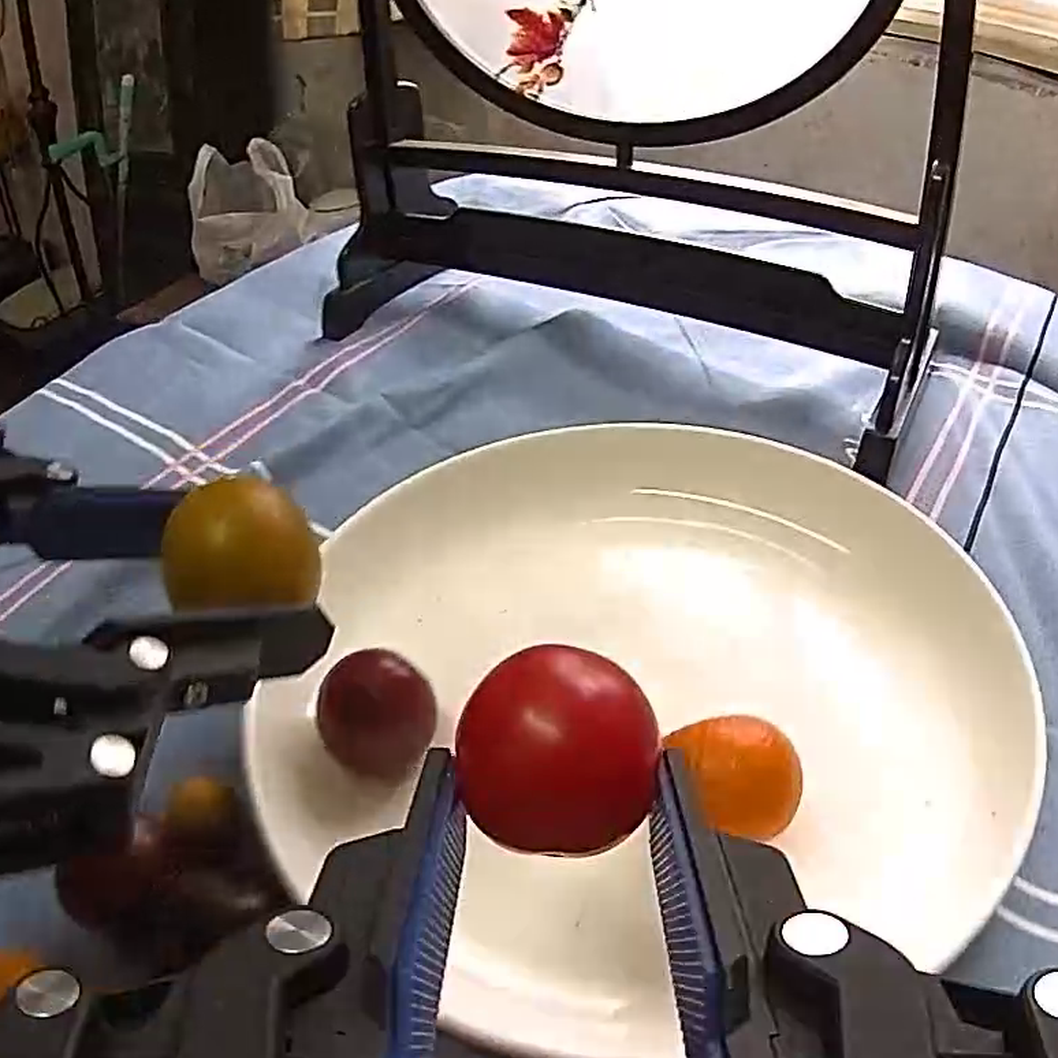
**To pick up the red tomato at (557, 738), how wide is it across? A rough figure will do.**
28 mm

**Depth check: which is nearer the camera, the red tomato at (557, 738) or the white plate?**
the red tomato

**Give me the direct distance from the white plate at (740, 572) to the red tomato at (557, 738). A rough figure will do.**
227 mm

